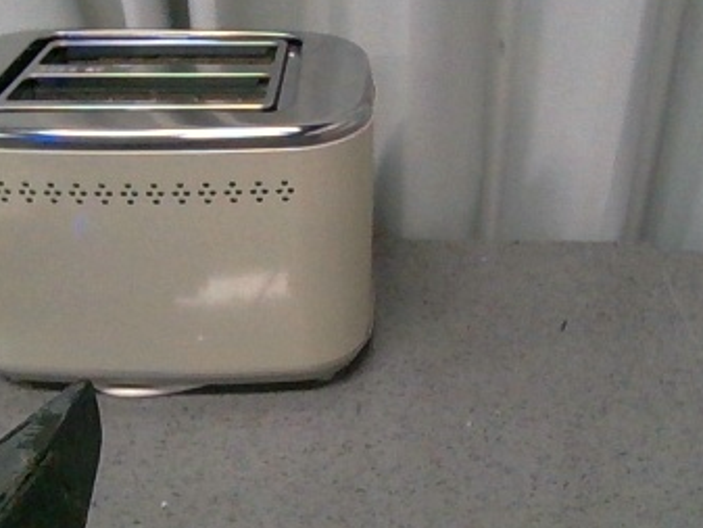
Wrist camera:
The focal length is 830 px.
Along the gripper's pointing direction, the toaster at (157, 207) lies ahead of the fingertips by 0.297 metres.
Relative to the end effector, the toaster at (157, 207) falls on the left.
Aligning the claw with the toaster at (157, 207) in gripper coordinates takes 0.111 metres to the left and 0.141 metres down.
